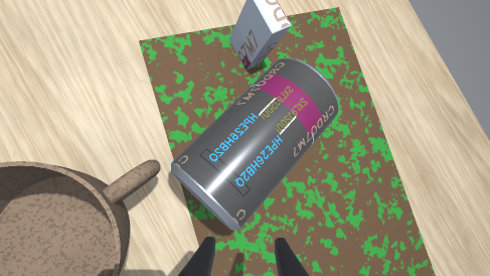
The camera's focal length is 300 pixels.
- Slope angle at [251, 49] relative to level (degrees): 90 deg
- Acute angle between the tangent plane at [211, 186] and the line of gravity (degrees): 81 deg
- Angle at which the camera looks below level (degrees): 73 deg
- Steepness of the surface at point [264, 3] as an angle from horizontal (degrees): 1 deg
